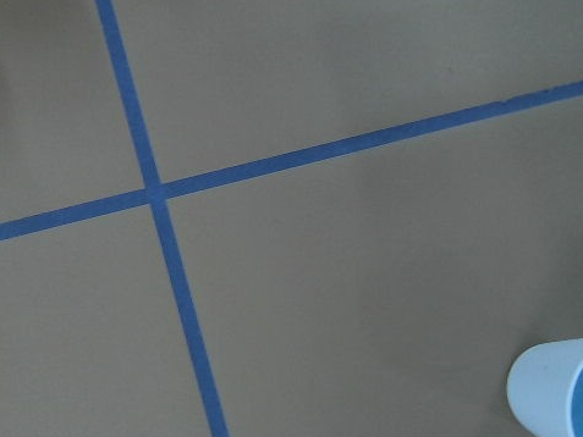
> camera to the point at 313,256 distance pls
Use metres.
roughly 0.351 metres
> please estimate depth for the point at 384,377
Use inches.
roughly 13.5 inches
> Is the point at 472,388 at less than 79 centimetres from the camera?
yes
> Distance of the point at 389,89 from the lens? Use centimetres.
roughly 37.3 centimetres
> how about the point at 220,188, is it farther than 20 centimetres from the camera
yes
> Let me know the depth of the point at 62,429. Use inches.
roughly 12.7 inches
